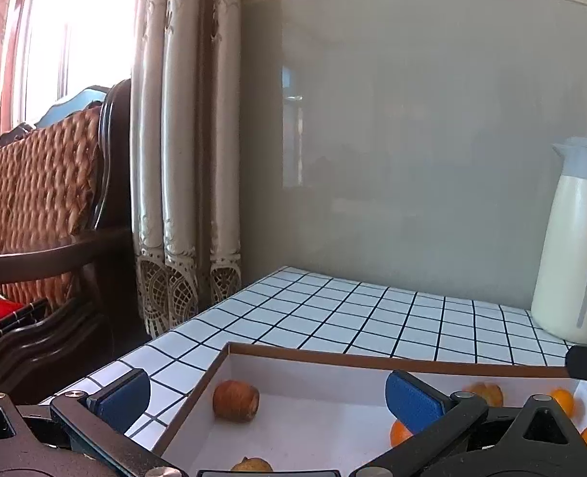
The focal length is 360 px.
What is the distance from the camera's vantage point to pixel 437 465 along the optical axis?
0.188 feet

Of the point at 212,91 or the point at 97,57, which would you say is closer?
the point at 212,91

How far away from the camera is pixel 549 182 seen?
0.451m

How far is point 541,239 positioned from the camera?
468 millimetres

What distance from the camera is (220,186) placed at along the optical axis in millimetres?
606

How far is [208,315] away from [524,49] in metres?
0.627

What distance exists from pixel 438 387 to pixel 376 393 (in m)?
0.050

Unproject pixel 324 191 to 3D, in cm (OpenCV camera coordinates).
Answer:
(5.3, -8.1, 61.8)

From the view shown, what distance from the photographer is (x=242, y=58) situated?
642mm

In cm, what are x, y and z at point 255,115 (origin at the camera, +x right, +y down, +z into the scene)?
(-6.8, -23.2, 65.0)

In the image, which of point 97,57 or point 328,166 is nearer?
point 328,166

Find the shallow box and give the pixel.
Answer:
(366, 361)

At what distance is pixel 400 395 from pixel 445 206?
1.550ft

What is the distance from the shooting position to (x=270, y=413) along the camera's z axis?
0.819ft

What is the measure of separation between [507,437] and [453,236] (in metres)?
0.513

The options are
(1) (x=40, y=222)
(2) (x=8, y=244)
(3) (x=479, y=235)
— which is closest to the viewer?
(3) (x=479, y=235)

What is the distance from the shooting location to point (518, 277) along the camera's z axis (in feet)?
1.610

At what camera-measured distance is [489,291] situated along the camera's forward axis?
514 mm
